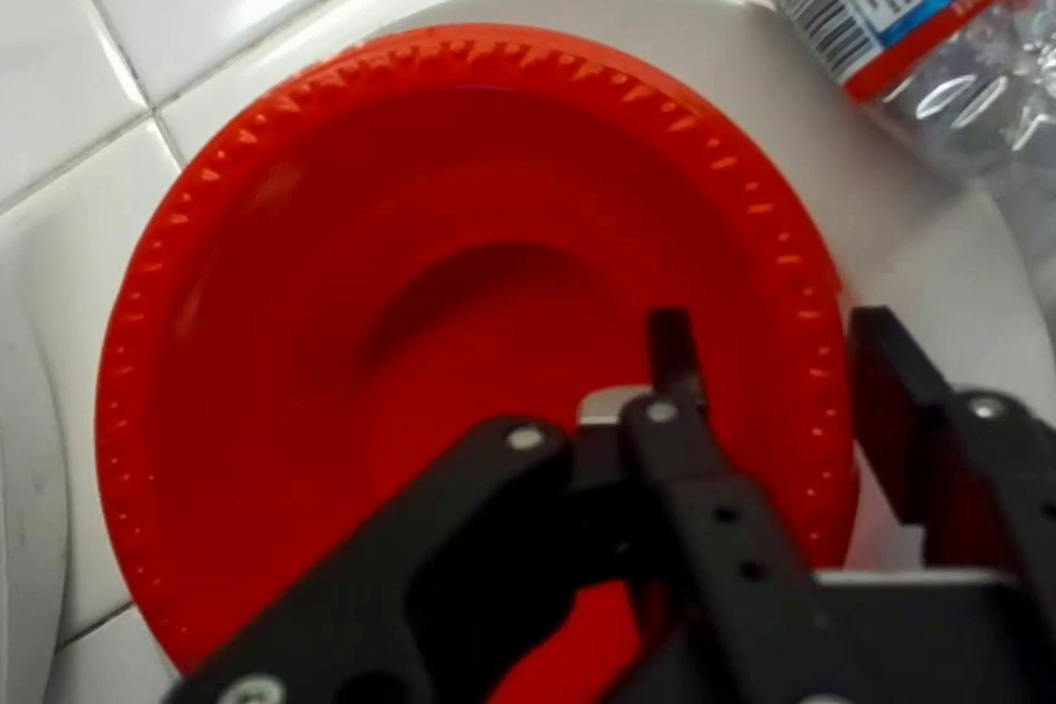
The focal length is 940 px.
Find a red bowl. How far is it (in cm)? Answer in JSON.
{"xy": [476, 191], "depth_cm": 20.7}
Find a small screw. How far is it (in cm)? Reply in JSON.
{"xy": [527, 438], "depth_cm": 11.9}
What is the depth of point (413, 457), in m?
0.220
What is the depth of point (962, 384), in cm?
20.1
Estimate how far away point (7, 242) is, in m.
0.255
